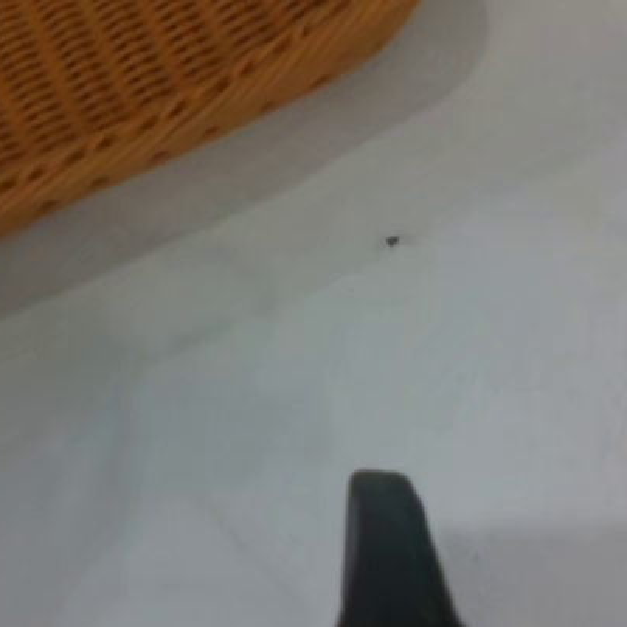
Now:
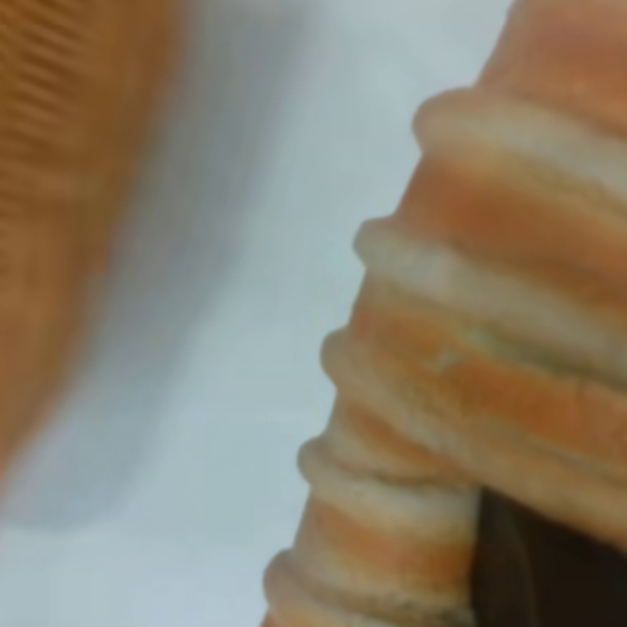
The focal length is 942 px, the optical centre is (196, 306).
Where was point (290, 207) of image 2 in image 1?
out of view
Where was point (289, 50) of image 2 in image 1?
out of view
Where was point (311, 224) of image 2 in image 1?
out of view
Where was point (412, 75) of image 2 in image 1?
out of view
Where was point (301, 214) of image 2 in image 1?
out of view
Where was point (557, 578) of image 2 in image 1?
on the gripper
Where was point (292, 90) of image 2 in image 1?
out of view
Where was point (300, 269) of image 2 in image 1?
out of view
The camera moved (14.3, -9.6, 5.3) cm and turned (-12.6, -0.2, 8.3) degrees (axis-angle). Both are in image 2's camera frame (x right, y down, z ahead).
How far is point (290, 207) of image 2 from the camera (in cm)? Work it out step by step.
In image 1: out of view, so can't triangulate
Depth by eye ≈ 25.6 cm
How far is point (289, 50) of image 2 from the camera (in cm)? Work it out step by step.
In image 1: out of view, so can't triangulate
Depth by eye ≈ 25.4 cm
